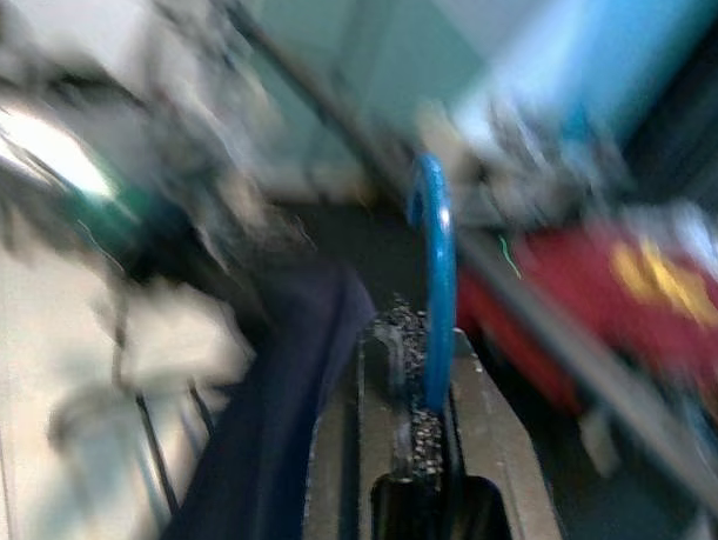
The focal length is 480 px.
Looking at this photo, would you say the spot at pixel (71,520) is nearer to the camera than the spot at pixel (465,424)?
no
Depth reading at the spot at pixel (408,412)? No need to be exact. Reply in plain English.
About 8 cm from the camera.
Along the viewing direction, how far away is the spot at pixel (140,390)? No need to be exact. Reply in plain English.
The spot at pixel (140,390) sits about 104 cm away.
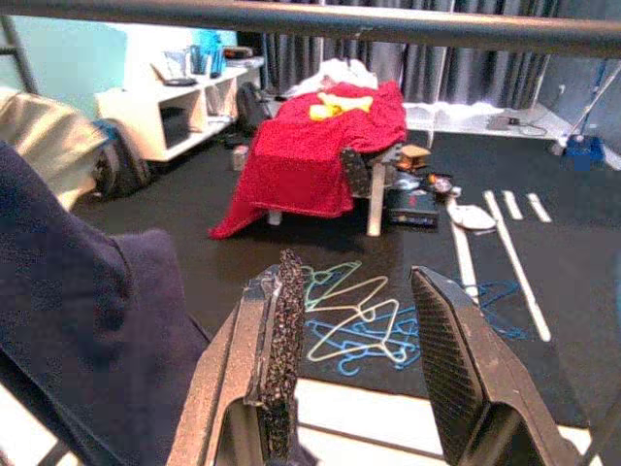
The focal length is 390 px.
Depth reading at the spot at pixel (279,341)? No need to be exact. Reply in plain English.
About 8 cm from the camera.
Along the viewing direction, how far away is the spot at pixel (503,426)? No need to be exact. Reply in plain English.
The spot at pixel (503,426) sits about 7 cm away.
